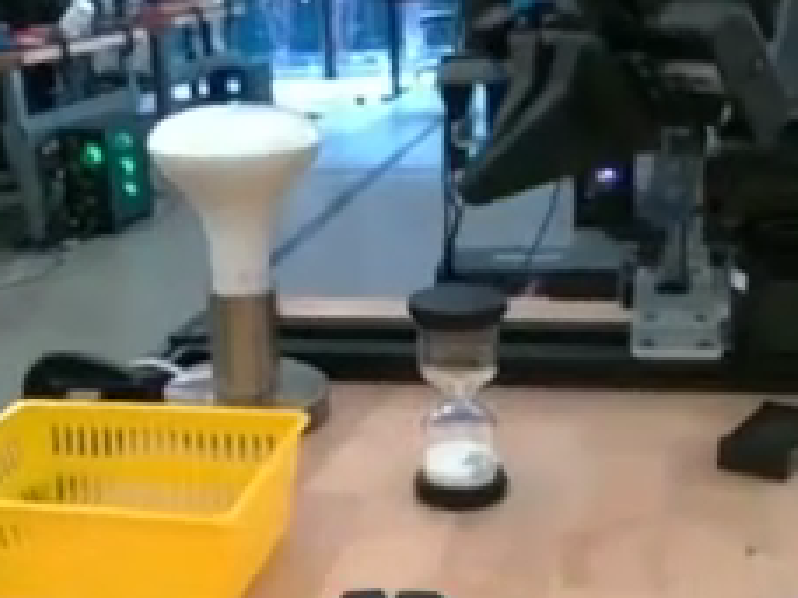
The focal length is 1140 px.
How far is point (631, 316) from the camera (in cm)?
74.5
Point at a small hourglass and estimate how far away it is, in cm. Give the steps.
Pixel: (460, 309)
Opposite edges: (458, 285), (458, 508)
Span in pixels = 508 - 285 = 223 px
Actual span ~ 10.6 cm
Depth = focal length * actual span / span in pixels = 1140 * 10.6 / 223 = 54.2 cm
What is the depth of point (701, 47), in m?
0.437
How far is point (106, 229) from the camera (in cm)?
457.8
